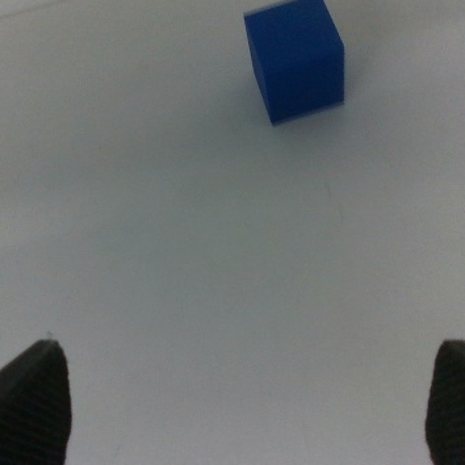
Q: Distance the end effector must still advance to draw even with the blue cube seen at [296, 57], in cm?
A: That'd be 27.1 centimetres.
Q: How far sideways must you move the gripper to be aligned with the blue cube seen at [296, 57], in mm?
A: Roughly 40 millimetres to the right for the blue cube seen at [296, 57].
